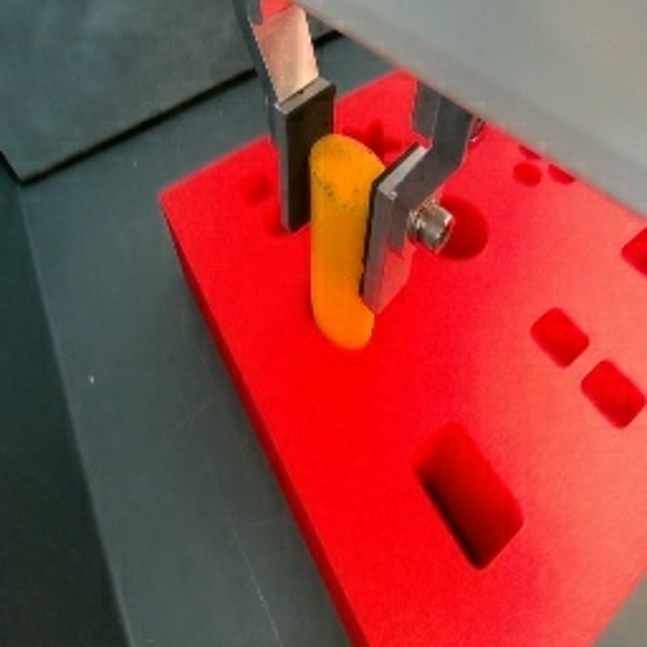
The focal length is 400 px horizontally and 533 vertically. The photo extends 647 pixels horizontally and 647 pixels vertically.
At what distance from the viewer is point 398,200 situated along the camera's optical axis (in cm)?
10.8

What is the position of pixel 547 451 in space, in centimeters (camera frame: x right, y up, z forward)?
(8.4, -3.4, 14.2)

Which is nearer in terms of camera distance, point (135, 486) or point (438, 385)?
point (438, 385)

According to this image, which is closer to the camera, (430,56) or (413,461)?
(430,56)

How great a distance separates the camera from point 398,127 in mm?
236

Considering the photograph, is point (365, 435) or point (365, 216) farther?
point (365, 435)

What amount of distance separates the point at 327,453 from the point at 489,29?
0.111 metres

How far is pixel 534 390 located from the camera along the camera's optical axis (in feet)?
0.505

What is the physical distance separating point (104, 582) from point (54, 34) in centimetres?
31.1

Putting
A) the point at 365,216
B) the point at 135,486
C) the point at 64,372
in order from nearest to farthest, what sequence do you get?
the point at 365,216 < the point at 135,486 < the point at 64,372

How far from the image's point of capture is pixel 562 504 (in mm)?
133

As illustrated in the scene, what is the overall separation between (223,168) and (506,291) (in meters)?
0.158

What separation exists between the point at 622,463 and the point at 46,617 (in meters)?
0.207

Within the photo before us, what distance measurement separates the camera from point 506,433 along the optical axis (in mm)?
146

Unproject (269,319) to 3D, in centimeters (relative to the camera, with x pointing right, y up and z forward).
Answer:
(-2.1, 0.2, 17.6)

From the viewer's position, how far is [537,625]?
4.62 inches

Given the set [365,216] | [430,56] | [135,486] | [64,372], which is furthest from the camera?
[64,372]

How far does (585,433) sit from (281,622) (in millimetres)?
131

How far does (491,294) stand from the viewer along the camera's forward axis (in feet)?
0.580

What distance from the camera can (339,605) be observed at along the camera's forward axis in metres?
0.146

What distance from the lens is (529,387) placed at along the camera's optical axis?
0.506 ft

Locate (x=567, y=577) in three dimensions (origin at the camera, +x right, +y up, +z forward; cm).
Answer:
(7.9, -5.9, 12.3)

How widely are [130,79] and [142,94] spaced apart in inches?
0.49
